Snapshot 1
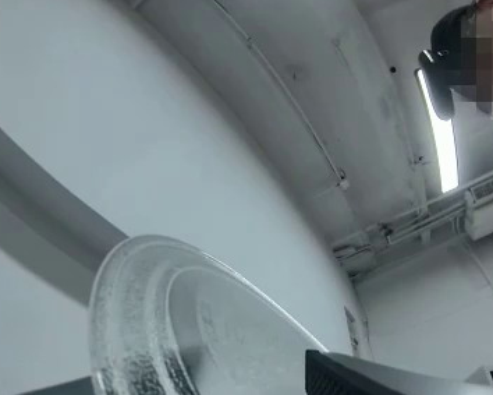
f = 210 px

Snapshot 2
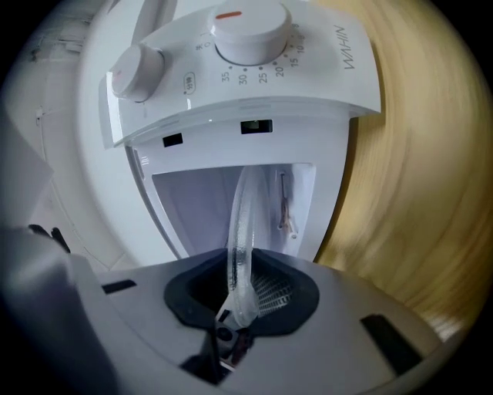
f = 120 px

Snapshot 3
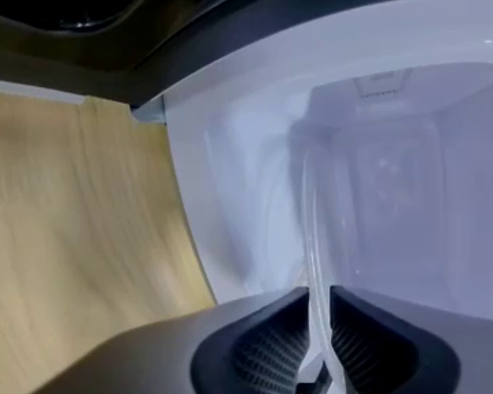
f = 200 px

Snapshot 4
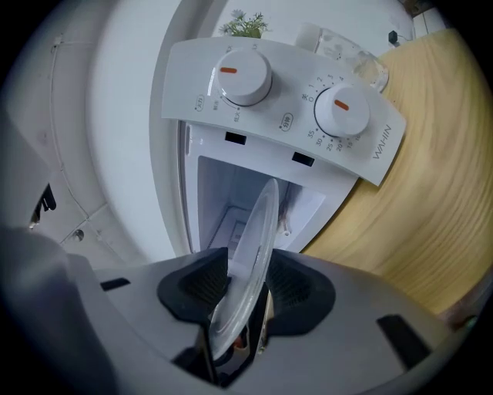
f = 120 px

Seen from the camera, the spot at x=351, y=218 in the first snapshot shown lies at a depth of 7.6 feet.
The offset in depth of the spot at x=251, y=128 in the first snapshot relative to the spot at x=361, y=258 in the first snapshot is -2.1 feet.
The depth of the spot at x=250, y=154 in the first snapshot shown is 5.4 feet.
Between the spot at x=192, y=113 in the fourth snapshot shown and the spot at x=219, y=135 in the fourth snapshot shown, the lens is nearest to the spot at x=192, y=113 in the fourth snapshot shown.
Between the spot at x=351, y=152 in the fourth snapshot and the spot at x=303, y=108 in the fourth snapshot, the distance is 0.2 feet.
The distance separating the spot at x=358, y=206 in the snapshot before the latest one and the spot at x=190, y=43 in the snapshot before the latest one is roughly 1.1 feet.
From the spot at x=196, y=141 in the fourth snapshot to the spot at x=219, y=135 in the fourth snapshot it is 0.1 feet.
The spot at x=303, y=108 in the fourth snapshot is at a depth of 0.2 feet.
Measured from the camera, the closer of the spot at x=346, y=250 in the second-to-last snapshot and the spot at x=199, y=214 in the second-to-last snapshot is the spot at x=199, y=214 in the second-to-last snapshot.
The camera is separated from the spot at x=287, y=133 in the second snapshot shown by 0.3 feet.
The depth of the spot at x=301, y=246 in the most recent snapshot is 0.6 feet.
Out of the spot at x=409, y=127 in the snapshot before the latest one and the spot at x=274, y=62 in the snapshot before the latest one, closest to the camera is the spot at x=274, y=62 in the snapshot before the latest one.
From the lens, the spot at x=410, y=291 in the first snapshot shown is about 7.2 feet away.
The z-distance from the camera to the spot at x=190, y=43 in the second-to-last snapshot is 0.2 feet.
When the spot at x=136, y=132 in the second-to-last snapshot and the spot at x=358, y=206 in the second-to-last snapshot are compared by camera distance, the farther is the spot at x=358, y=206 in the second-to-last snapshot.
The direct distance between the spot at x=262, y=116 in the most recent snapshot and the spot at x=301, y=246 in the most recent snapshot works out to 0.7 feet.
